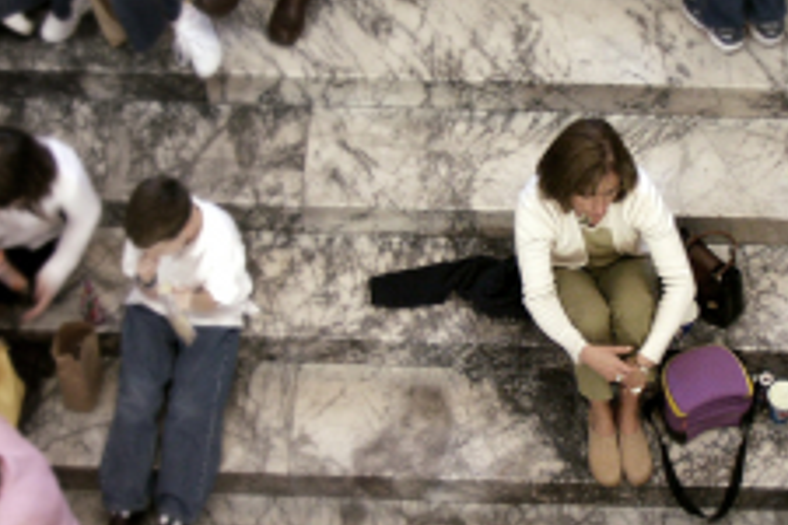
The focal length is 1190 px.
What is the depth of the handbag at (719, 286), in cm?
423.8
